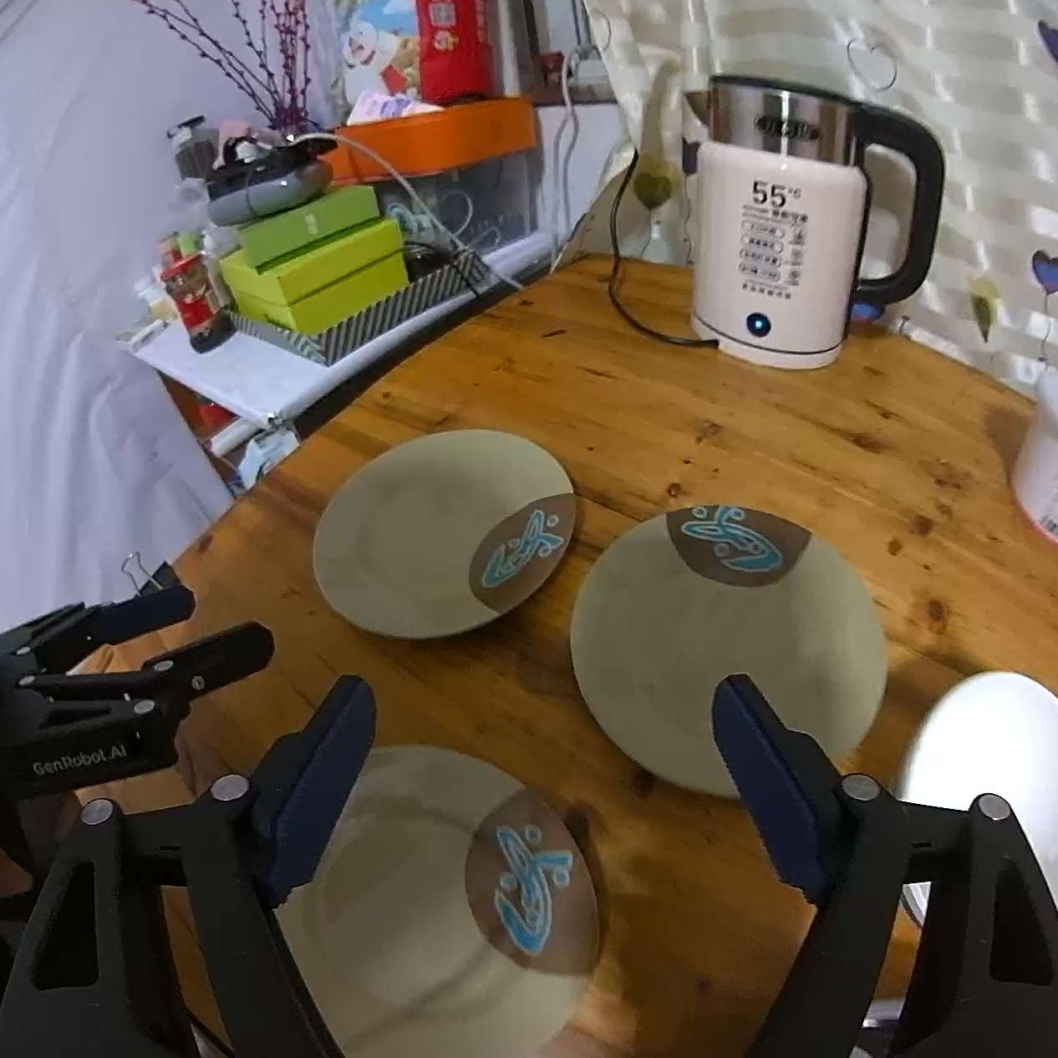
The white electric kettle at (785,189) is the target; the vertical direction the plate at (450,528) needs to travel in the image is up.
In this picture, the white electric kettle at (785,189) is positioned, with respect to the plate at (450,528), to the right.
